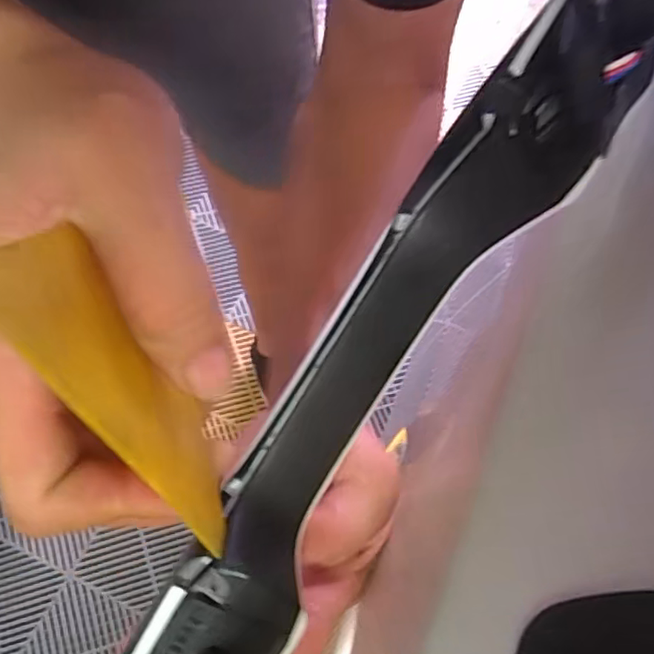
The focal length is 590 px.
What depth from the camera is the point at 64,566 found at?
3.038ft

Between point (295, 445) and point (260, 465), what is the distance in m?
0.014

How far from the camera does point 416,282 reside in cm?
20.7

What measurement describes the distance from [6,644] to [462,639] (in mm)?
1022

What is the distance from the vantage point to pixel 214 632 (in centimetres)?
15.3

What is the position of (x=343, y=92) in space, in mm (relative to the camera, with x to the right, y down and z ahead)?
(5, -122, 370)

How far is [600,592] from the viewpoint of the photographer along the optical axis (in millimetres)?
106

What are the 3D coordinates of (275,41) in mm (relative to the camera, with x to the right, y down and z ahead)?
(-48, -222, 551)

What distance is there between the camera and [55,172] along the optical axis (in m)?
0.133

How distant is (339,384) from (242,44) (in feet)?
1.402

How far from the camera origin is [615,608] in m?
0.100

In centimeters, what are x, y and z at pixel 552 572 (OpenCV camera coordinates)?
(4.7, 5.3, 12.1)

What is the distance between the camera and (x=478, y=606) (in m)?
0.134

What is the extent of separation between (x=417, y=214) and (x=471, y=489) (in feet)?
0.290

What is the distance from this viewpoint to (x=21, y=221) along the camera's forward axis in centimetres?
13.4

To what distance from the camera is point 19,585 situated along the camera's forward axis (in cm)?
90.1
